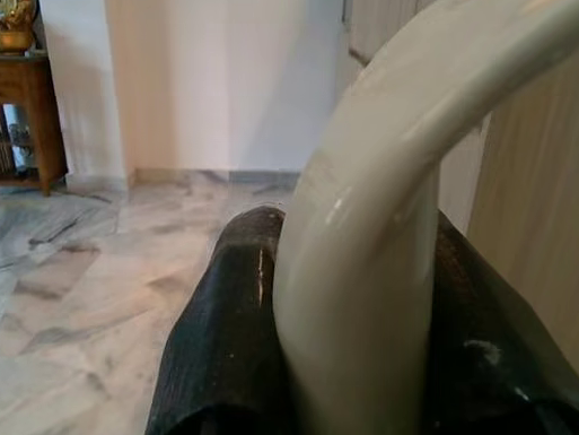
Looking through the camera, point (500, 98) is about 0.06m away.
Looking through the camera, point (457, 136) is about 0.07m away.
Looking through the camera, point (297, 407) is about 0.06m away.
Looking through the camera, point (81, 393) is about 1.05m away.
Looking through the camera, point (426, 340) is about 0.06m away.
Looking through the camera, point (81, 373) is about 1.11m away.
